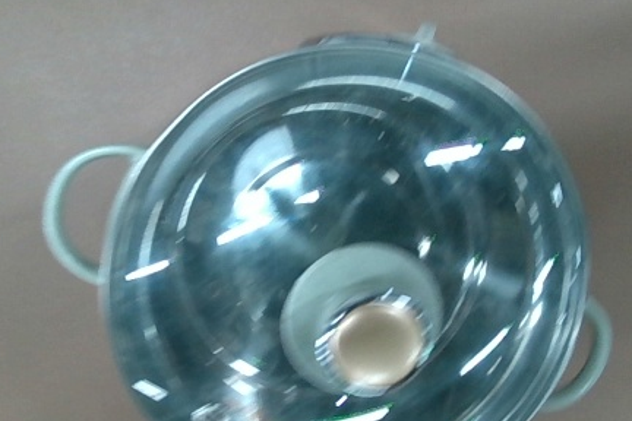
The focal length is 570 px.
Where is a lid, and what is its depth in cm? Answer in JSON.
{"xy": [344, 263], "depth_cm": 24.7}
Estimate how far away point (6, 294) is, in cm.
40.5
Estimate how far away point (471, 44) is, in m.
0.389
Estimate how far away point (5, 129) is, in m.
0.379
